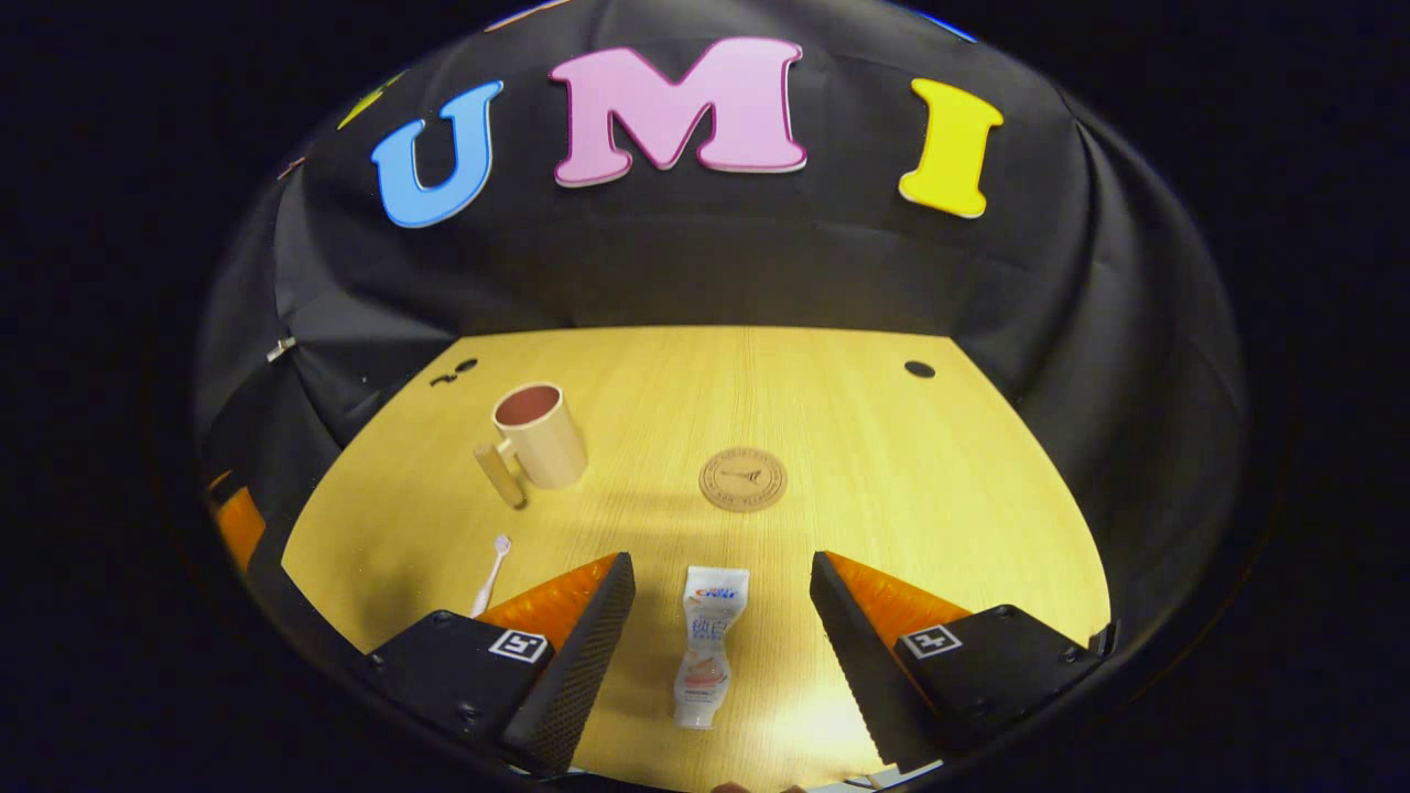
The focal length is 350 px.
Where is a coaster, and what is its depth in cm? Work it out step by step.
Pixel: (744, 478)
Edge pixels: (698, 480), (787, 480)
Apparent size = 787 - 698 = 89 px
Physical size ≈ 9.1 cm
Distance = focal length × physical size / apparent size = 350 × 9.1 / 89 = 35.8 cm
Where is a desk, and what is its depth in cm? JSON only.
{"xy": [881, 441], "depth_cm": 38.8}
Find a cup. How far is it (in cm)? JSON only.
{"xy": [540, 435], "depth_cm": 30.9}
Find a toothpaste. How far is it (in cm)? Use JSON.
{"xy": [706, 644], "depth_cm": 20.6}
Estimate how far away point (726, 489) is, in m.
0.346
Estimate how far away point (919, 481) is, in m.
0.327
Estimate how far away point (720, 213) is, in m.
0.459
